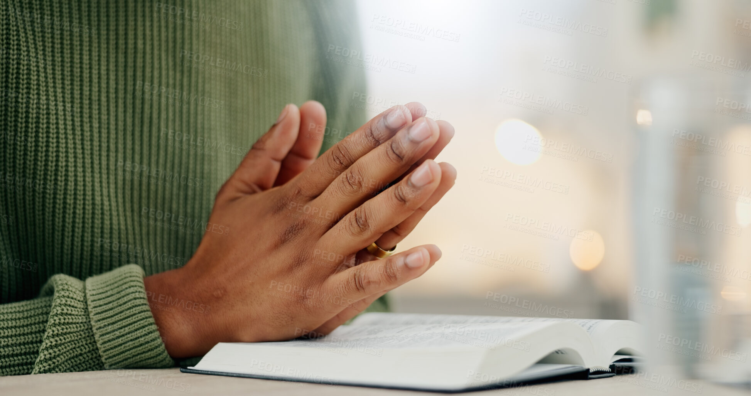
**Identify the one closer to the camera: the book page at (405,354) or the ribbed sweater cuff at (125,320).**
The book page.

**I need the actual distance from the ribbed sweater cuff at (125,320) to the spot at (145,73), not the on-screen one.**
24.8 centimetres.

**Which of the two, the spot at (158,175) or the spot at (707,334), is further from the camera?**
The spot at (158,175).

**From the camera, how far is the spot at (145,73)?**
59.7 centimetres.

**what is distance between the book page at (405,354) and the spot at (707,334)**
13.3 centimetres.

**Tell me the distance from the viewpoint to the spot at (18,67).**
52.9 centimetres.

